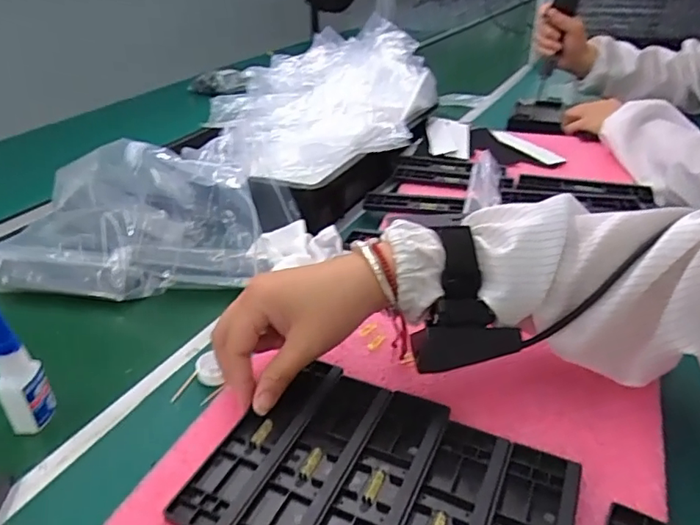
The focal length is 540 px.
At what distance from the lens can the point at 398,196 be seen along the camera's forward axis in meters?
0.701

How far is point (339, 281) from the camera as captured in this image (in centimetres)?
37.4

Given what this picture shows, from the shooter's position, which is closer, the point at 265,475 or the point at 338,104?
the point at 265,475

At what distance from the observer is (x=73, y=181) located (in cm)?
69.3

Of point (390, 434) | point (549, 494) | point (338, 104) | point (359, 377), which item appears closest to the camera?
point (549, 494)

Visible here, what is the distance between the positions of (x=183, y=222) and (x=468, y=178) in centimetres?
37.4

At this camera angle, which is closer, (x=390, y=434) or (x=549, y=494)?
(x=549, y=494)

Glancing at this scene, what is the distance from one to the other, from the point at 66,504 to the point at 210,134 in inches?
22.53

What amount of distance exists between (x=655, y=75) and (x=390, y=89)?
0.555 meters

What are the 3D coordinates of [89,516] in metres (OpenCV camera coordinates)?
(-0.170, 0.166, 0.344)

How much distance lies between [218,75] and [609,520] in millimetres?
1279

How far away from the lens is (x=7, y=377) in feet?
1.269

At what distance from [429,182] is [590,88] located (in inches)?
20.62

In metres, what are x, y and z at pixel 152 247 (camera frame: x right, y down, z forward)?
(-0.223, -0.017, 0.600)

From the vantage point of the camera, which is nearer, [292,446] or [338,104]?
[292,446]

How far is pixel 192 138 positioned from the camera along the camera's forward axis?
0.794 meters

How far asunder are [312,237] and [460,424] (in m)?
0.301

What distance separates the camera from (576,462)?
0.355 metres

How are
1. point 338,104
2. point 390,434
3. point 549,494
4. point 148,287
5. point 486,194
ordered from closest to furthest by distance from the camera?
point 549,494
point 390,434
point 148,287
point 486,194
point 338,104

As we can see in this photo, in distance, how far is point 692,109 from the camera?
1077 mm

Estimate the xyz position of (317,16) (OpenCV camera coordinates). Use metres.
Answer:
(-0.145, -1.084, 2.399)

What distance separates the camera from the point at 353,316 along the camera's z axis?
378 millimetres

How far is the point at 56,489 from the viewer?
0.351 meters
